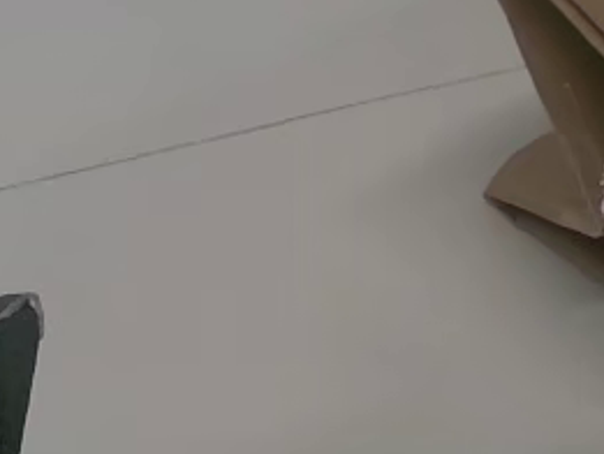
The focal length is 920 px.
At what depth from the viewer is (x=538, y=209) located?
18.9 centimetres

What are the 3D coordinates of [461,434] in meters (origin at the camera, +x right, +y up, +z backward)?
(0.030, -0.039, -0.175)

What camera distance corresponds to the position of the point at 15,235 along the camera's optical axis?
0.799 feet

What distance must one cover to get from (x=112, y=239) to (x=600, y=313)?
121mm

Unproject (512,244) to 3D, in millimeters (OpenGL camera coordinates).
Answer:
(49, -4, -213)

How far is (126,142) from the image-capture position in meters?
0.258

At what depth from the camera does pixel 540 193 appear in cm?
19.4

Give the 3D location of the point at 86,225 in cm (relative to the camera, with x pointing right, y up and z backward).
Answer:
(-5.7, 0.0, -24.3)

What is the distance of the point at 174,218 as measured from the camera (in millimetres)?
240

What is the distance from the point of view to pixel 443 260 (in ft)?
0.702

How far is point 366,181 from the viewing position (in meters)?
0.237

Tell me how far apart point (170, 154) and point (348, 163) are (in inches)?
2.02

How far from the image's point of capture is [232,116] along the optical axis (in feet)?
0.848

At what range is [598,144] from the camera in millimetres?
154
